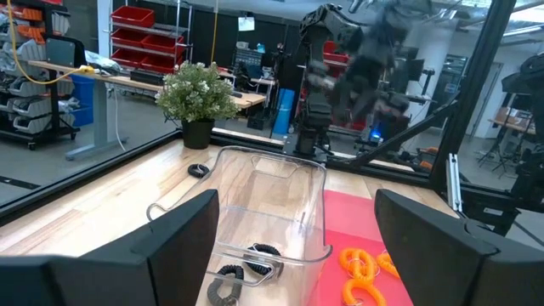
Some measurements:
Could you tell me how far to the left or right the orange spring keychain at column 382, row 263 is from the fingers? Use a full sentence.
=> The left-right offset of the orange spring keychain at column 382, row 263 with respect to the end effector is 14.7 cm right.
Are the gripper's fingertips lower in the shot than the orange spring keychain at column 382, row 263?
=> No.
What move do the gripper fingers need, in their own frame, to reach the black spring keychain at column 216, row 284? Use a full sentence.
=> Using the gripper's own axes, the move from the fingertips to the black spring keychain at column 216, row 284 is 7.8 cm left, 19.4 cm down and 15.2 cm forward.
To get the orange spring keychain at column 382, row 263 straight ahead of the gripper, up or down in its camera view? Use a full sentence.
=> Judging by the wrist camera, the tool tip reaches alignment with the orange spring keychain at column 382, row 263 by moving down.
